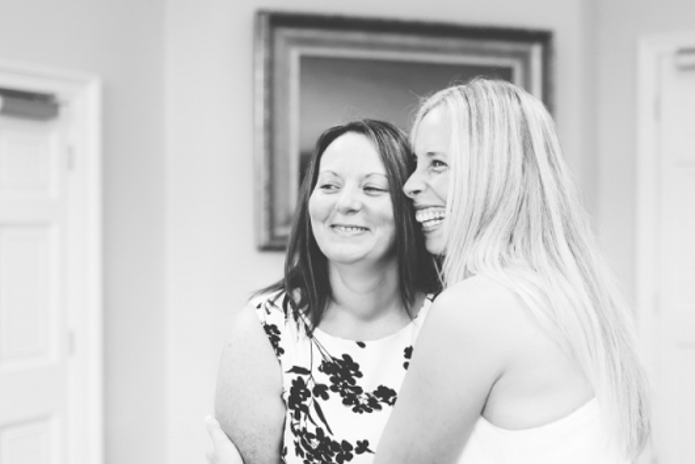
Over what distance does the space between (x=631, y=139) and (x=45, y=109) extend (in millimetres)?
2725

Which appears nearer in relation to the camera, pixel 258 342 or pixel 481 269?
pixel 481 269

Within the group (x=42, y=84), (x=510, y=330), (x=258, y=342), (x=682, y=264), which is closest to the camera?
(x=510, y=330)

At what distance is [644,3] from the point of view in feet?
14.5

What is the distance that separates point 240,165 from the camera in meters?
3.90

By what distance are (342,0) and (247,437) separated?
110 inches

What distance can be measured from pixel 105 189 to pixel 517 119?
2.82 metres

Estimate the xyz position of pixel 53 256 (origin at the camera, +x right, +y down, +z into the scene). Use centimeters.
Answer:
(-116, 10, 364)

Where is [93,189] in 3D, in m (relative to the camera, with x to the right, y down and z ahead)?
(-1.02, -0.17, 3.72)

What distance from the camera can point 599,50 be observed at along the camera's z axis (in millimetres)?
4529

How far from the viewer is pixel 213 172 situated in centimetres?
390

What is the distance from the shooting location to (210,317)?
12.8 ft

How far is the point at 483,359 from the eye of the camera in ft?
3.85

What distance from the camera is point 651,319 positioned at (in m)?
4.44

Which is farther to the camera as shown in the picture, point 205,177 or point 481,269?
point 205,177

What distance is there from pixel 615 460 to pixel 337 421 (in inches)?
17.8

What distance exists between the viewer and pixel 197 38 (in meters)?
3.95

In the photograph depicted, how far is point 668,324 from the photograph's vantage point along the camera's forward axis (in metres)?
4.41

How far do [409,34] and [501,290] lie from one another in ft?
9.55

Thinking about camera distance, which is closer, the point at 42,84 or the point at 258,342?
the point at 258,342

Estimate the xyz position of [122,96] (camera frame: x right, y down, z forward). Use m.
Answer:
(-0.94, -0.57, 3.86)

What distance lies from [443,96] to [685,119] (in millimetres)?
3372

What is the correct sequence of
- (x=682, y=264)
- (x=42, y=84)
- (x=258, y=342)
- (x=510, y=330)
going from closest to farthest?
1. (x=510, y=330)
2. (x=258, y=342)
3. (x=42, y=84)
4. (x=682, y=264)
